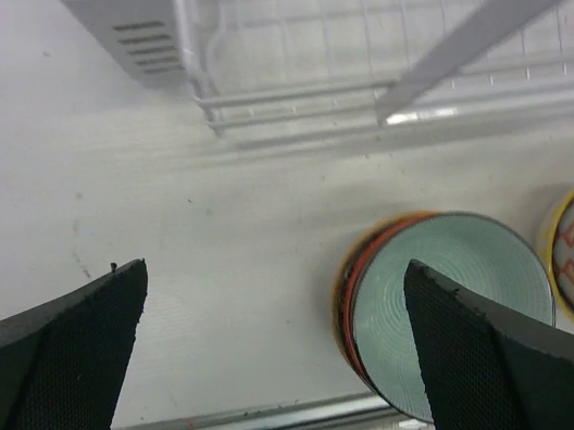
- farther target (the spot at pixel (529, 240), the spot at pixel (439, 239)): the spot at pixel (529, 240)
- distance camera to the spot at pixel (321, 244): 313 mm
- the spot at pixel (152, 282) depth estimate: 304 mm
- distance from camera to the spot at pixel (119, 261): 302 mm
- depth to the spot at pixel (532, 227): 325 mm
